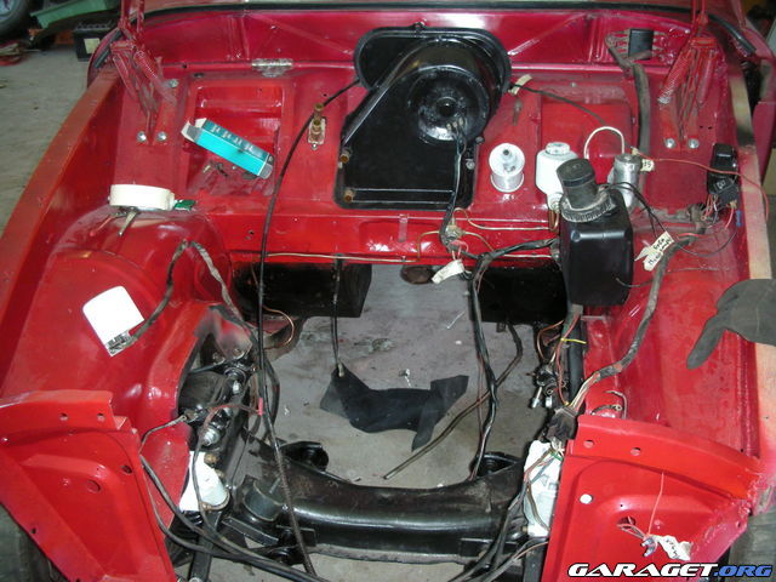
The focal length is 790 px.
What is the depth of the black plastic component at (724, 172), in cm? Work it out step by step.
Edge pixels: (719, 143), (722, 209)
Real span ~ 12.3 cm
Apparent span = sqrt((722 - 719)**2 + (209 - 143)**2) = 66 px
Depth = focal length * real span / apparent span = 790 * 12.3 / 66 = 147.2 cm
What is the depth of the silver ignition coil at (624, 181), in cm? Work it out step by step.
Edge pixels: (637, 154), (628, 210)
Real span ~ 12.2 cm
Apparent span = sqrt((637 - 628)**2 + (210 - 154)**2) = 57 px
Depth = focal length * real span / apparent span = 790 * 12.2 / 57 = 169.1 cm
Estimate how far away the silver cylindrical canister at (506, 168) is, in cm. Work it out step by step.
Edge pixels: (506, 142), (506, 193)
Real span ~ 9.7 cm
Apparent span = 193 - 142 = 51 px
Depth = focal length * real span / apparent span = 790 * 9.7 / 51 = 150.3 cm
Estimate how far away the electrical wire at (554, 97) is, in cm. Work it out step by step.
Edge pixels: (509, 88), (604, 120)
Real span ~ 19.8 cm
Apparent span = sqrt((604 - 509)**2 + (120 - 88)**2) = 100 px
Depth = focal length * real span / apparent span = 790 * 19.8 / 100 = 156.4 cm
